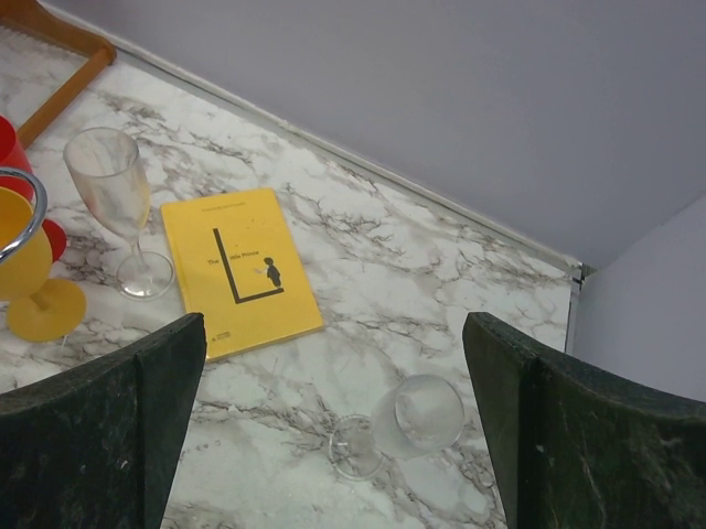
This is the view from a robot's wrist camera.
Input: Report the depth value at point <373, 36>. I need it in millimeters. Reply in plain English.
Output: Roughly 547 mm from the viewpoint.
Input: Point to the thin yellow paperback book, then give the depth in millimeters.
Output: <238, 270>, 534 mm
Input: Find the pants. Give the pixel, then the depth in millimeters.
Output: The camera can't see the pants from here.
